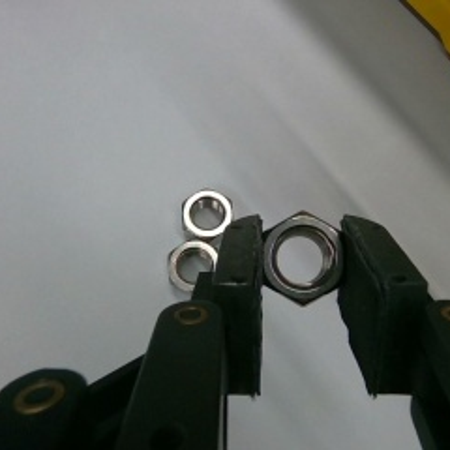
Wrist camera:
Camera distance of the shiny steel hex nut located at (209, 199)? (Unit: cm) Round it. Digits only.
18
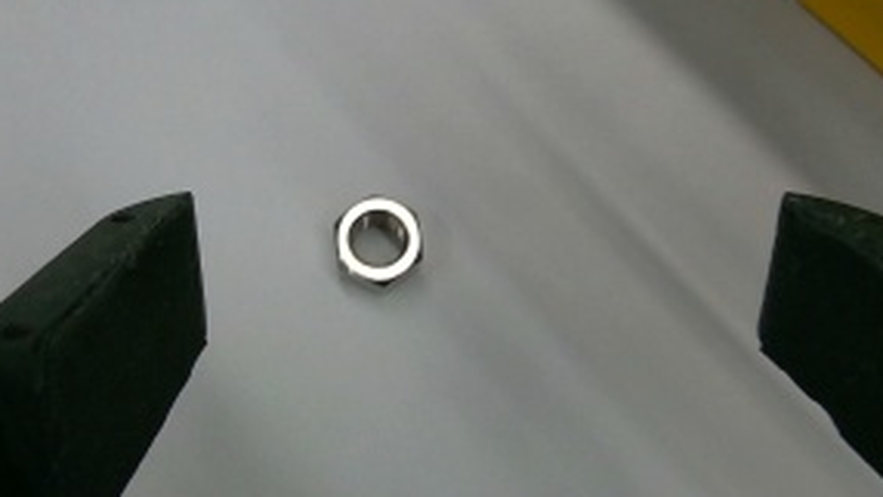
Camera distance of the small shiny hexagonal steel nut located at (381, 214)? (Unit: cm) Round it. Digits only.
17
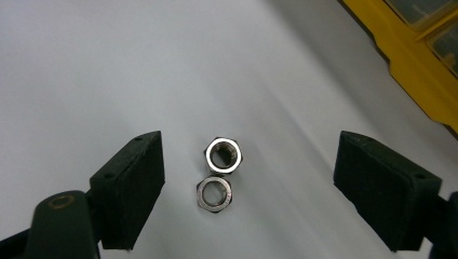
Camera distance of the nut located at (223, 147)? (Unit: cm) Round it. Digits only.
15
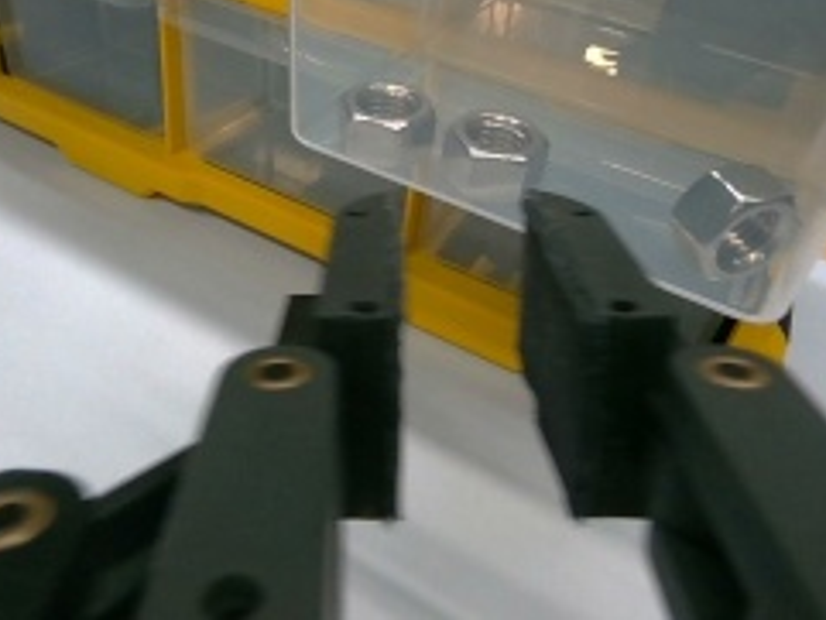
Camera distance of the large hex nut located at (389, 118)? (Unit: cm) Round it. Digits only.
16
